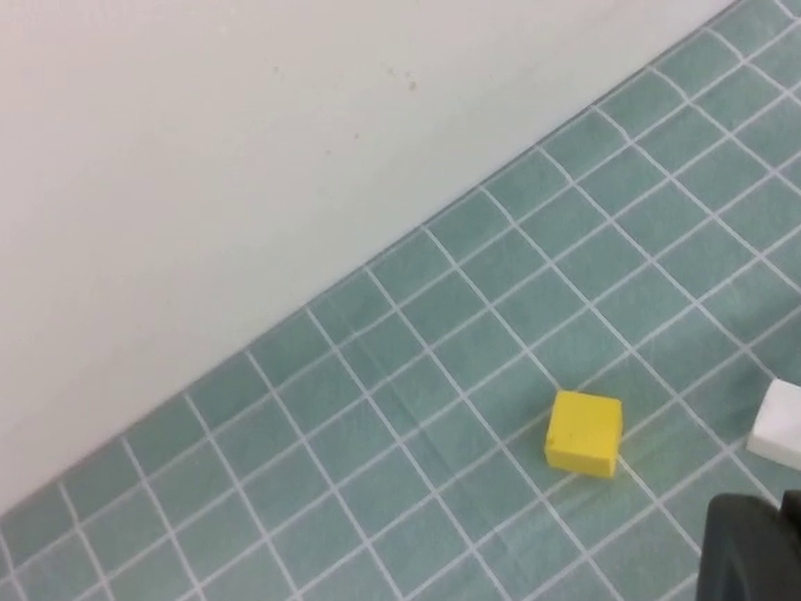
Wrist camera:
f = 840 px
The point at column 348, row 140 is 10.5 cm above the work surface.
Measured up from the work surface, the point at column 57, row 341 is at 10.3 cm.
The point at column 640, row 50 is 1.6 cm above the work surface.
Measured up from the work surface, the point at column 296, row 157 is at 11.8 cm.
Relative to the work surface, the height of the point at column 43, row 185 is 19.5 cm.
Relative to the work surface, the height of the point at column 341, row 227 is 4.5 cm.
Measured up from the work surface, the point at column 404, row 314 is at 0.0 cm.
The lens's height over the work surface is 46.3 cm.
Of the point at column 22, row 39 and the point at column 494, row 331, the point at column 494, row 331 is lower.
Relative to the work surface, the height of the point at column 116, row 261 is 12.9 cm.
